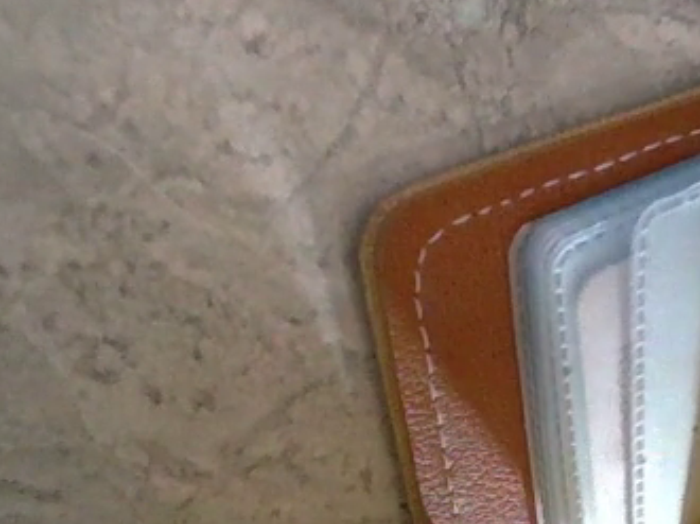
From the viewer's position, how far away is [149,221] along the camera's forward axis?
0.212 ft

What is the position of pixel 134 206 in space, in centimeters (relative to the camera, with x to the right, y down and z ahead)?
(-1.6, -0.4, 6.4)

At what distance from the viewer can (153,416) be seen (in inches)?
2.76

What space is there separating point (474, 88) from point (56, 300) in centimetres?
3.8

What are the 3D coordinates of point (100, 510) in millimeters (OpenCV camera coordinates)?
(-21, 21, 71)

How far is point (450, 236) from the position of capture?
0.07 metres

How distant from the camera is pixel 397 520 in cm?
8.7

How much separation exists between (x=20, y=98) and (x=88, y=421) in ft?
0.08

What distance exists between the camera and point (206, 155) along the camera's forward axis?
65 millimetres

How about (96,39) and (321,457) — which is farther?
(321,457)

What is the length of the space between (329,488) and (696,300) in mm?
44

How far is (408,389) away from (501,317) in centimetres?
1.1

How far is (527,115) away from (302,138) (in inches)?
0.87

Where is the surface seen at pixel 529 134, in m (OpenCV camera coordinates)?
(0.017, -0.012, 0.077)

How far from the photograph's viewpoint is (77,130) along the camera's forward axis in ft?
0.20

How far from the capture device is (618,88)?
8.0 centimetres

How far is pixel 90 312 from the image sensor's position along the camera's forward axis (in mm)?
65

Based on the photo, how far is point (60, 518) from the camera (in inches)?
2.74

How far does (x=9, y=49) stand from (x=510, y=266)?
0.146ft
